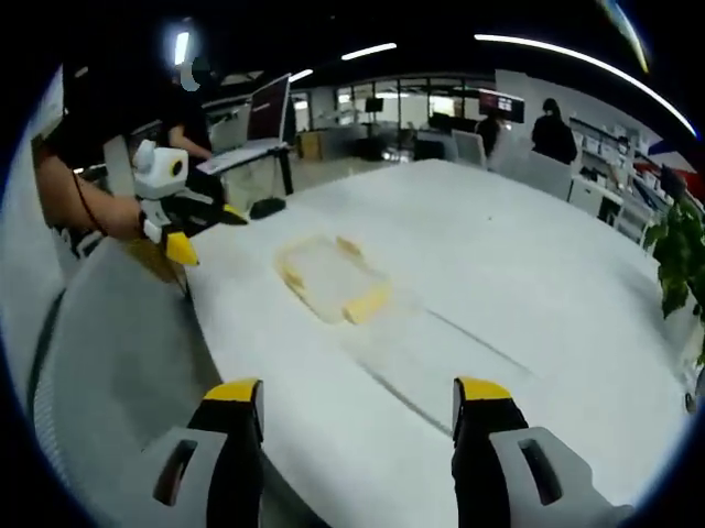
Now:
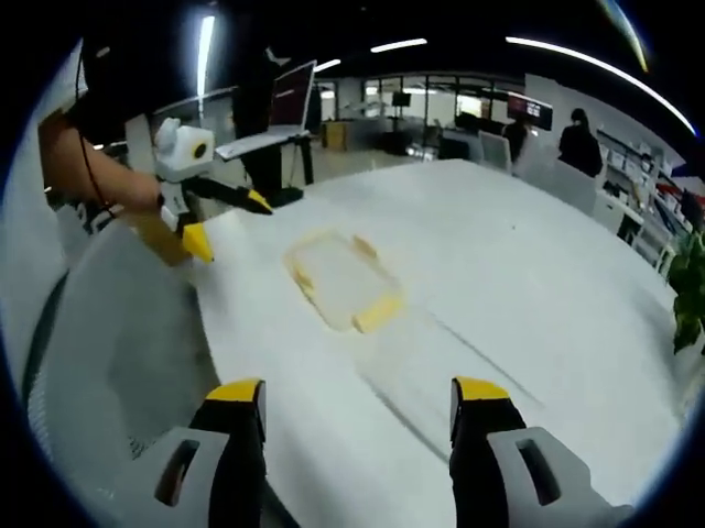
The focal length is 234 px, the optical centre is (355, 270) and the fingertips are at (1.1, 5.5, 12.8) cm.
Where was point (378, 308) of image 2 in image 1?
[368, 301]
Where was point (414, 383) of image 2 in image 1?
[409, 365]
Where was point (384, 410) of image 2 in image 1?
[382, 391]
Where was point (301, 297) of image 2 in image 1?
[292, 296]
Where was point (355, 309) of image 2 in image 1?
[345, 304]
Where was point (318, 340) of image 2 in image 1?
[312, 335]
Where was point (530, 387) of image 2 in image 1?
[524, 362]
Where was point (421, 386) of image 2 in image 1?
[417, 368]
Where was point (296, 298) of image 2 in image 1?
[288, 298]
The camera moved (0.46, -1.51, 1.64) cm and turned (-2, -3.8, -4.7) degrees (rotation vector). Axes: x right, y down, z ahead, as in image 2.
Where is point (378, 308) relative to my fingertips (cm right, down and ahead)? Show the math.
Match in image 1: (368, 301)
Lens distortion: small
With the camera's turn undone = (368, 301) rotated by (2, 3.8, 4.7) degrees = (381, 294)
Shift in y = 294 - 308 = -14 px
Pixels from centre = 294 - 270 = 24 px
Depth = (focal length × move down - pixels from centre × move ahead) / shift = (234 × (-1.51) - 24 × 1.64) / (-14) = (-353.34 - 39.36) / (-14) = -392.7 / (-14) = 28.1 cm
Right of the camera = (x - centre x) × depth / focal length = (378 - 355) × 28.1 / 234 = 2.8 cm
Down from the camera = (y - centre y) × depth / focal length = (308 - 270) × 28.1 / 234 = 4.6 cm
Offset = (right, down, depth) - fingertips = (2.8, 4.6, 28.1) - (1.1, 5.5, 12.8) = (1.7, -0.9, 15.3) cm
Would closing now pinch that exact spot? no
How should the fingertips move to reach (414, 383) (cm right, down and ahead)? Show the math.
Match in image 1: (409, 365)
Lens distortion: too large to triangulate
Depth ≈ 19.8 cm
Right of the camera ≈ 5.6 cm
Down from the camera ≈ 10.7 cm
Offset = (right, down, depth) - fingertips = (5.6, 10.7, 19.8) - (1.1, 5.5, 12.8) = (4.5, 5.2, 7.0) cm
Would closing now pinch that exact spot? no
